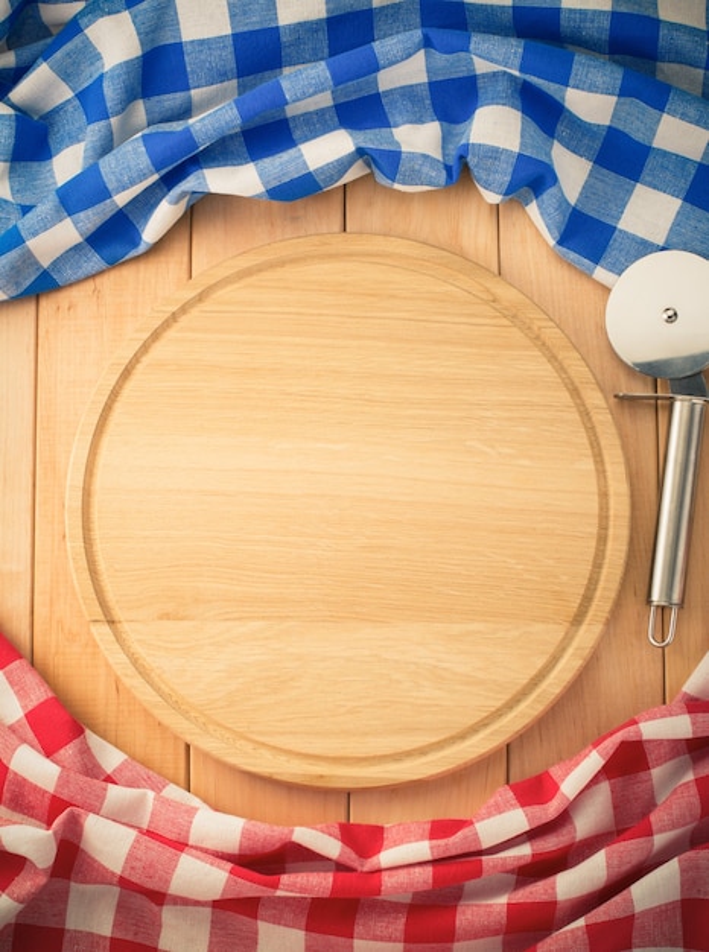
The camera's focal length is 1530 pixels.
**Along the viewing direction, how far away is the wooden cutting board rim? Measure in inches. Tell me briefly.**
32.3in.

**How wide is the wooden cutting board rim, so I know how far to open the claw? Measure in inches. Tell me briefly.**
About 11.8in across.

